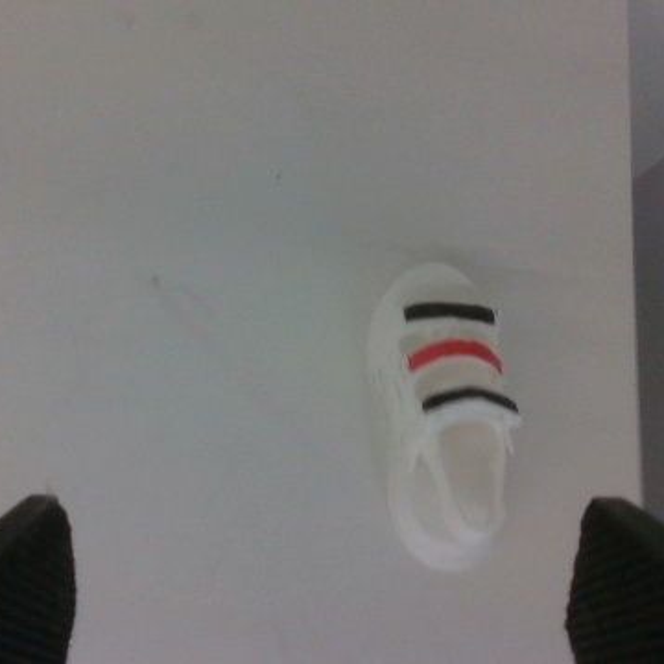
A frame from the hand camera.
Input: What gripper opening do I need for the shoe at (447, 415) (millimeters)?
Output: 58 mm
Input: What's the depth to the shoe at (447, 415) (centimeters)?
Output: 36.9 cm
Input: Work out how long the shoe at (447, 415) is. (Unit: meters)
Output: 0.142 m
